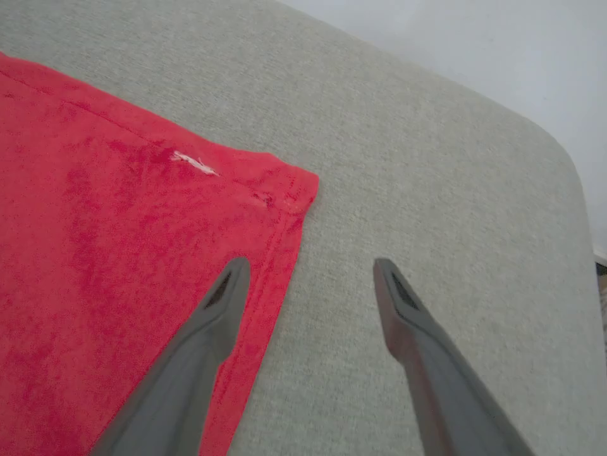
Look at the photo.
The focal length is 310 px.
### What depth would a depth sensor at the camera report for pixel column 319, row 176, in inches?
8.4 inches

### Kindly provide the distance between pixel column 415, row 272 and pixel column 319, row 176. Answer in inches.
3.6 inches

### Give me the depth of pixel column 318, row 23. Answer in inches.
11.7 inches

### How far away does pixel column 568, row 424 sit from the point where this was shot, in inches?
7.6 inches

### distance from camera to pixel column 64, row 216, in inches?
6.4 inches

